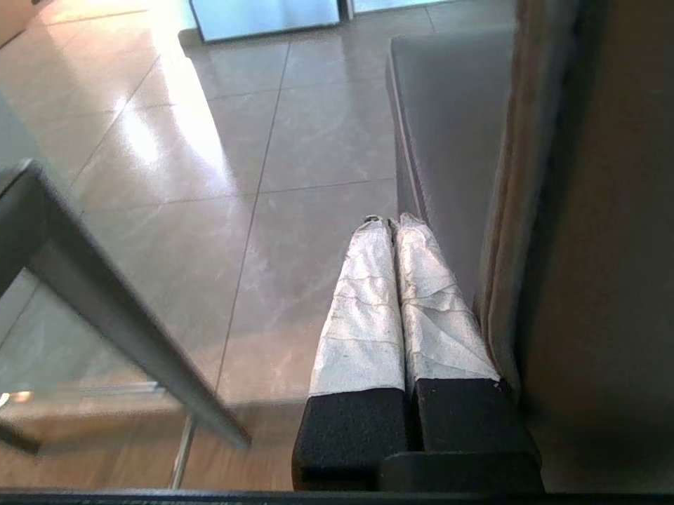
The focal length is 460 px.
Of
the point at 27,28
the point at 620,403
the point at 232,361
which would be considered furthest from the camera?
the point at 27,28

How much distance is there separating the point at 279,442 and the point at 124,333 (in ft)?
1.309

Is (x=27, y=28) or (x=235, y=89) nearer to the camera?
(x=235, y=89)

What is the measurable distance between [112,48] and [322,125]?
1.372 meters

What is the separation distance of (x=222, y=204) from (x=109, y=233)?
0.305 meters

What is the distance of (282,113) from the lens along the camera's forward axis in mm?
1557

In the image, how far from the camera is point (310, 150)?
1.378 metres

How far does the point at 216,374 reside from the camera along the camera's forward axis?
884 mm

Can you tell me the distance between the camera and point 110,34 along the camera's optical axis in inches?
92.00

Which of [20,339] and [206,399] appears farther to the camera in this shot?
[20,339]

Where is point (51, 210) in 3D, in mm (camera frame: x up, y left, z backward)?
(33, 227, -368)

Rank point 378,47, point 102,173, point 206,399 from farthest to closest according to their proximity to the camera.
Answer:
point 378,47
point 102,173
point 206,399

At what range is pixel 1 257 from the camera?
321mm

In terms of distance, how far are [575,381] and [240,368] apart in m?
0.854

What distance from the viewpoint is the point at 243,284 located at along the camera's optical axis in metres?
1.038

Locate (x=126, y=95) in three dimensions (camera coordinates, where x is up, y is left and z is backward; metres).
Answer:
(0.622, 0.829, -1.824)

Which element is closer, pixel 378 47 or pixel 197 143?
pixel 197 143

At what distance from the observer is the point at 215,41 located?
2090 mm

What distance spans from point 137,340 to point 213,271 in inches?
23.09

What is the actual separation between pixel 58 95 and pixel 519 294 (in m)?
2.269

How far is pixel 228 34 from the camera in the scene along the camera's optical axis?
2069 mm

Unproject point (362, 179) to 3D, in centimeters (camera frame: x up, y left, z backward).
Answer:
(19.8, -7.3, -124.7)

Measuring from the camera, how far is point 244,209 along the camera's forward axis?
48.13 inches
